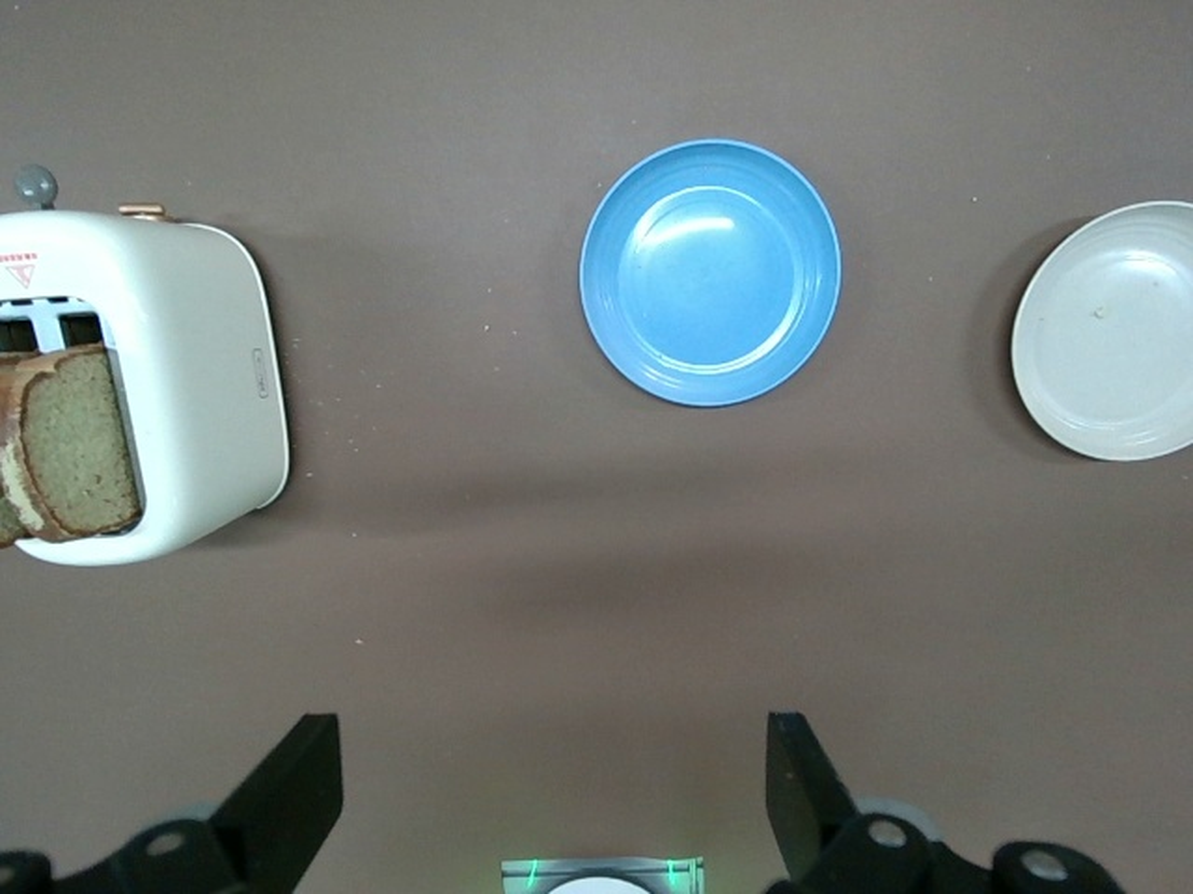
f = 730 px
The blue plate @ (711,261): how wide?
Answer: That'd be about 19.8 centimeters.
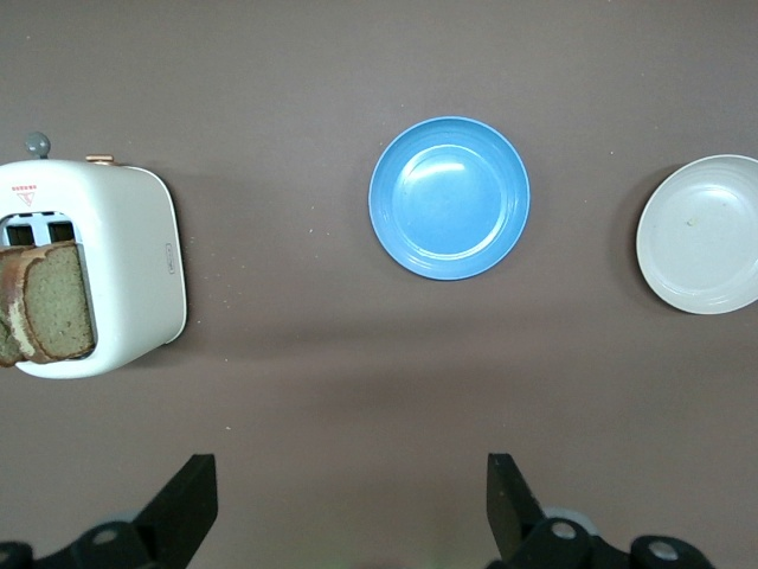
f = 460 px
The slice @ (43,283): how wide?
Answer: That'd be about 7.2 centimeters.
